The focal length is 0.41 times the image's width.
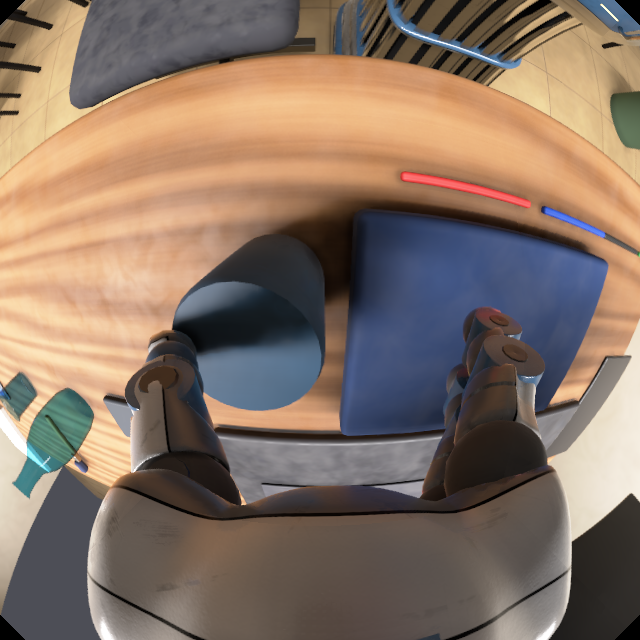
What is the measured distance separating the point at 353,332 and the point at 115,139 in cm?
27.6

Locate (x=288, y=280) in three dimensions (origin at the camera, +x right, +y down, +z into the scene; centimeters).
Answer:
(-1.4, -1.8, 11.8)

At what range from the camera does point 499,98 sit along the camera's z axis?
127mm

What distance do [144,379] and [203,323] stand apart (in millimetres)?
45

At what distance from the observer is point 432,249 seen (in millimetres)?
164

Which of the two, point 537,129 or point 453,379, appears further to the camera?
point 537,129

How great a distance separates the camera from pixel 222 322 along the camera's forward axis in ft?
0.366

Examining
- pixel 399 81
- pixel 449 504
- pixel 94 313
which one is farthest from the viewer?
pixel 94 313

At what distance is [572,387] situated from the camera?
28.9 centimetres

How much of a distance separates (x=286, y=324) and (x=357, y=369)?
117 millimetres

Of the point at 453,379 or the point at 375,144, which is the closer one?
the point at 453,379

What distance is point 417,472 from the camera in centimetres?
33.4

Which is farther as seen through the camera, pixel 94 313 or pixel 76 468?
pixel 76 468

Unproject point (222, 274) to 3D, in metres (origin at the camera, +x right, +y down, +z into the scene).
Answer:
(-0.042, -0.020, 0.106)

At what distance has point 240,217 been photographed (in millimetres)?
187

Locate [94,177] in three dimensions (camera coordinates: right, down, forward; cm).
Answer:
(-21.6, -13.7, 15.8)

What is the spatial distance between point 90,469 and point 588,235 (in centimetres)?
117.3

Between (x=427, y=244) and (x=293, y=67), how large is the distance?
168 mm

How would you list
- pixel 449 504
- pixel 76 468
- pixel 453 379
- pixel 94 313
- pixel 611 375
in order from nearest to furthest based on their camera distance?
pixel 449 504
pixel 453 379
pixel 94 313
pixel 611 375
pixel 76 468

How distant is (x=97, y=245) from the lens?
19.1cm

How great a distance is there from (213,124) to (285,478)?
0.427 meters

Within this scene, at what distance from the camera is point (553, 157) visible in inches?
5.68

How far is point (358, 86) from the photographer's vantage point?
0.137 meters
